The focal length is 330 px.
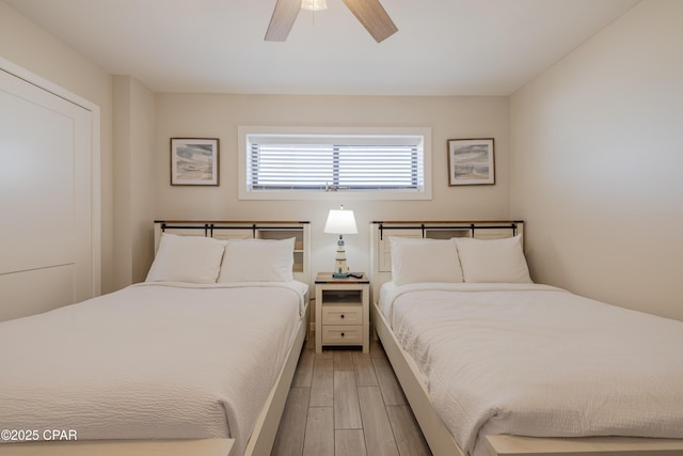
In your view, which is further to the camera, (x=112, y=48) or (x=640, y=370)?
(x=112, y=48)

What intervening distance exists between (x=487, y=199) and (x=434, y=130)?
919mm

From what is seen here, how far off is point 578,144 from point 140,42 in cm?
344

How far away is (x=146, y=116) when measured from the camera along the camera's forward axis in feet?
10.7

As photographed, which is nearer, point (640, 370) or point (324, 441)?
point (640, 370)

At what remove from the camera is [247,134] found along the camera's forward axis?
340 cm

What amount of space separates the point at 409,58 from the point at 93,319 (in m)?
2.77

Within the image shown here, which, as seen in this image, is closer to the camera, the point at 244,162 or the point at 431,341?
the point at 431,341

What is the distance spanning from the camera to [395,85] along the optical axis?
318cm

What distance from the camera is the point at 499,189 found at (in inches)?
138

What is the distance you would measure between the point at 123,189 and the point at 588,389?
3518 mm

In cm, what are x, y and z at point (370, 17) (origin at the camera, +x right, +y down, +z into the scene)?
(15, -111, 173)

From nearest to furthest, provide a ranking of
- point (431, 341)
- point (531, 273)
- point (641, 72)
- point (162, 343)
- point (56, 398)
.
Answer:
point (56, 398) → point (162, 343) → point (431, 341) → point (641, 72) → point (531, 273)

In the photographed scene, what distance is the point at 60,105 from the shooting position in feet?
8.05

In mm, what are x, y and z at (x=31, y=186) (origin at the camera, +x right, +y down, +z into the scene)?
(-2134, -286, 2256)

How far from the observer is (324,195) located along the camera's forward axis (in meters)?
3.43

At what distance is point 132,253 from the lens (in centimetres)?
303

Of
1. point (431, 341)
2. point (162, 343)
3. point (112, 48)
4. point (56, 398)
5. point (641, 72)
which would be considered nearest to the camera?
point (56, 398)

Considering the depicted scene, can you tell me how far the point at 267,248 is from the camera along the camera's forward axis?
9.48 ft

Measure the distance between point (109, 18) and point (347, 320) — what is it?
2.85m

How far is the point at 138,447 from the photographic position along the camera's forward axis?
2.99 ft

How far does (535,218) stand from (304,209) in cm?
225

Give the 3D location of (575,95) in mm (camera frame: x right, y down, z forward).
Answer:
(1838, -1039, 2572)
